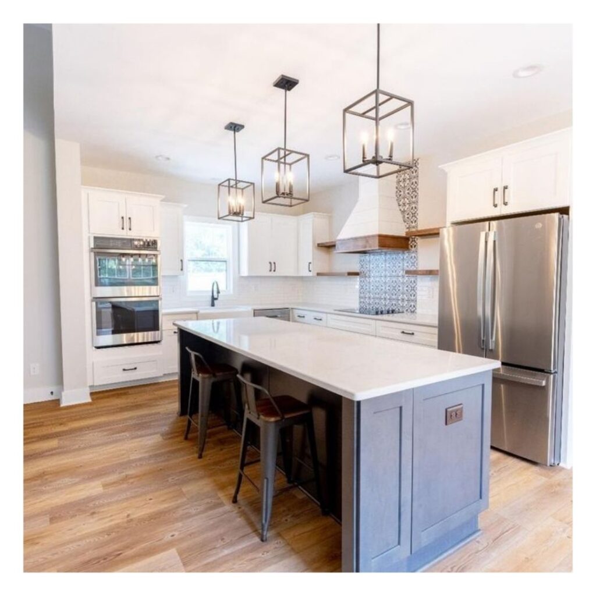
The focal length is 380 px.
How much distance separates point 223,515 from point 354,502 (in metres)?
1.00

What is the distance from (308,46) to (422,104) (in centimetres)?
124

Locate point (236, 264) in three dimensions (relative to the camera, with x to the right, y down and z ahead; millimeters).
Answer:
(-960, -518, 5844)

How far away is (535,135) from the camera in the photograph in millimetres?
3332

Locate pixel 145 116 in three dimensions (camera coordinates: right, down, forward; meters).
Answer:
(-1.30, -1.55, 3.22)

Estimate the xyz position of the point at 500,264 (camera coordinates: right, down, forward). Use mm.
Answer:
(1539, -255, 2871)

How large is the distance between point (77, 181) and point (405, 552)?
429 cm

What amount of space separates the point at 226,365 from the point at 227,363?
247 millimetres

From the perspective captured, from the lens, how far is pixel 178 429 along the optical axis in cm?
337

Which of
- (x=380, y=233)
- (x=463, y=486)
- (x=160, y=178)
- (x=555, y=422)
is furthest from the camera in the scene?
(x=160, y=178)

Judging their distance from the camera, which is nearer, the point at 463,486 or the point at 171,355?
the point at 463,486

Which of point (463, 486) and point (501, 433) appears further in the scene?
point (501, 433)

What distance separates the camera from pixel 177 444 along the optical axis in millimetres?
3057

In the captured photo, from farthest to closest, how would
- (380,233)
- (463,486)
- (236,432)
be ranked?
(380,233) > (236,432) > (463,486)

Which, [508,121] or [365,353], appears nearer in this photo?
[365,353]

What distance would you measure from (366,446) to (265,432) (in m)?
0.64

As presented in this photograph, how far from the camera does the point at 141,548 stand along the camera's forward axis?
1.88 meters

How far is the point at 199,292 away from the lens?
18.3 ft

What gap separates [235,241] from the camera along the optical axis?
5859mm

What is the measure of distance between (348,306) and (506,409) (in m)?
2.95

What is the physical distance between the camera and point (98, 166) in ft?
15.4

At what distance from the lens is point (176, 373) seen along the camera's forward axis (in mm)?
4914

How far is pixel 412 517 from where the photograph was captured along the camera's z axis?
1.68 m
